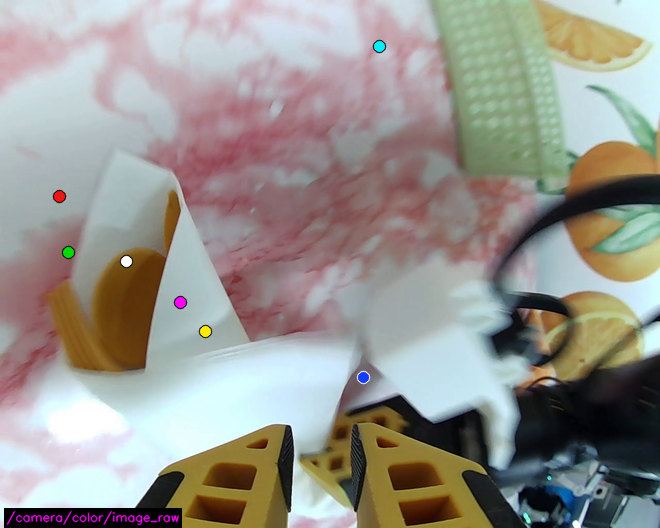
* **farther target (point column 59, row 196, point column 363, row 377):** Point column 363, row 377.
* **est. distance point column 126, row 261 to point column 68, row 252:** 0.9 inches.
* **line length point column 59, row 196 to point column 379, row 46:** 8.4 inches.
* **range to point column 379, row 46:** 7.9 inches.
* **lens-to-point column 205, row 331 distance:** 5.3 inches.
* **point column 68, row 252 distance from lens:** 3.9 inches.
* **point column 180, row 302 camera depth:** 4.8 inches.
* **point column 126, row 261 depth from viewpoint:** 4.5 inches.
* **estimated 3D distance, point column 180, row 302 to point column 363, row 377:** 5.4 inches.
